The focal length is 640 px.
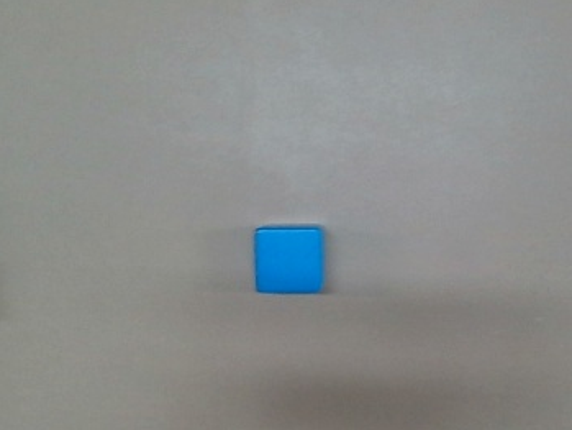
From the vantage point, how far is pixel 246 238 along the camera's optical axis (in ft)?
1.75

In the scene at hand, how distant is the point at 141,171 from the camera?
53.9 cm

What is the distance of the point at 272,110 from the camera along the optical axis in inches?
20.64

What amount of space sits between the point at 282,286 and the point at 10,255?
0.24 meters

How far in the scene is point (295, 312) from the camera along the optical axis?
0.53 metres

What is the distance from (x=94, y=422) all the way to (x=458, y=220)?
0.36 metres

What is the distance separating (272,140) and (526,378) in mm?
290

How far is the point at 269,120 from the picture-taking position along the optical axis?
20.66 inches

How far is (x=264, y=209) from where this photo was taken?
0.53 m

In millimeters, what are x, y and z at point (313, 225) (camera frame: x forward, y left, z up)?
(525, -24, -9)

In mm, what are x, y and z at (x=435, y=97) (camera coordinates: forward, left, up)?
(509, -119, 93)

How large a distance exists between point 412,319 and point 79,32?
1.167 ft

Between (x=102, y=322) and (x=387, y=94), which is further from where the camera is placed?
(x=102, y=322)

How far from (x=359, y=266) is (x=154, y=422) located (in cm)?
22.5

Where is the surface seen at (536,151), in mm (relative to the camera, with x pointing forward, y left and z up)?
(502, -202, 51)

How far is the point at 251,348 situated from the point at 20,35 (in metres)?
0.32

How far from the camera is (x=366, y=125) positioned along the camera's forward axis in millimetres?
516

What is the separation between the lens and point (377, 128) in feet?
1.69

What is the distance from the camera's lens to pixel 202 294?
1.766 ft
